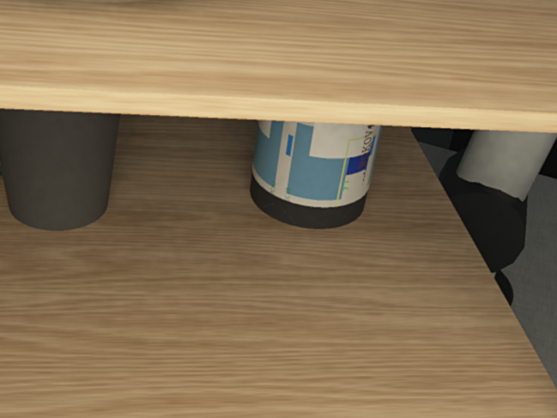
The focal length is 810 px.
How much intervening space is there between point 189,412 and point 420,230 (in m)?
0.19

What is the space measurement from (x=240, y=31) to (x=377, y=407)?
0.18 metres

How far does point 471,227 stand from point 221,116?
0.66 meters

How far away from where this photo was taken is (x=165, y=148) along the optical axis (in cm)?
51.0

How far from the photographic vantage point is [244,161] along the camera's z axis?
1.667ft

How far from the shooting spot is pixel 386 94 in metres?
0.23

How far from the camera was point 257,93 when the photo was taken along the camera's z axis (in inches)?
8.59

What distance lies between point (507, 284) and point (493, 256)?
10.9 centimetres

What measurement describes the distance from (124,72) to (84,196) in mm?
210

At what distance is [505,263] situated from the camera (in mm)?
849

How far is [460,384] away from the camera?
1.208 ft

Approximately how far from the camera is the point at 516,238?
830 millimetres

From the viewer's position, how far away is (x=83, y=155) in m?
0.40

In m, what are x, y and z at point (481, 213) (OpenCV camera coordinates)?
(0.205, 0.004, 0.827)

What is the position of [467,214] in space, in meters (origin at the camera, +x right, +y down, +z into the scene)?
(0.193, 0.005, 0.831)

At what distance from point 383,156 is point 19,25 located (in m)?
0.33

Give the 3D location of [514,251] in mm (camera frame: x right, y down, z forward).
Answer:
(243, 44, 839)

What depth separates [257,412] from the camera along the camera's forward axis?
13.35 inches
